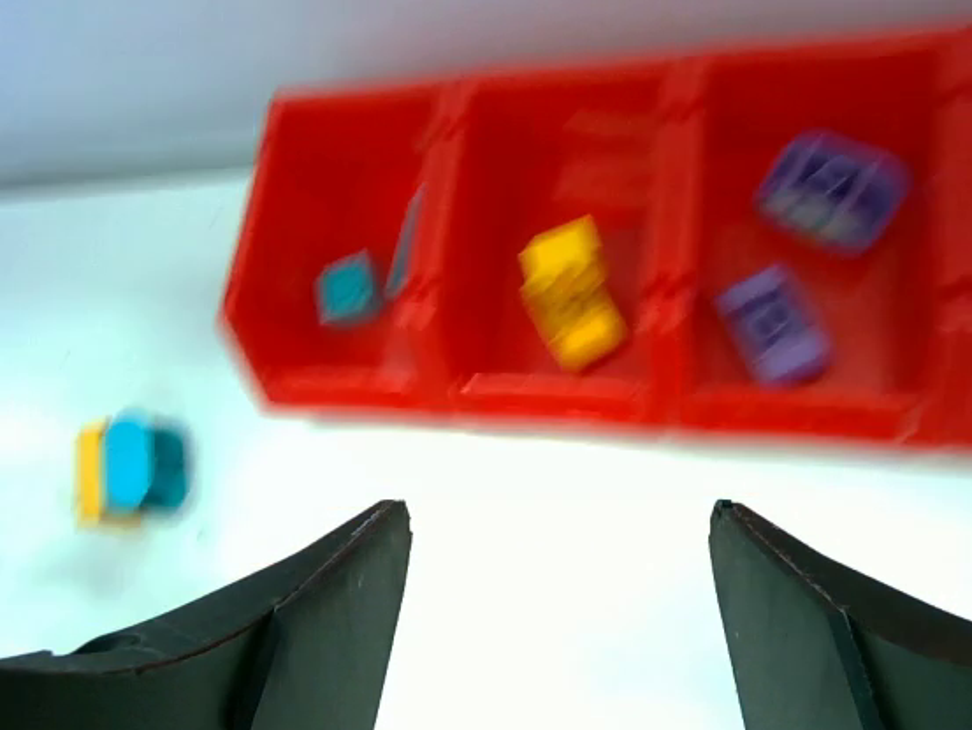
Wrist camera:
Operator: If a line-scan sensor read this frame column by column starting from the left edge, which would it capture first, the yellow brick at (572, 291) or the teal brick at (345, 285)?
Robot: the teal brick
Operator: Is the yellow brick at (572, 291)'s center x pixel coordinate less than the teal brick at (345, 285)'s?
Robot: no
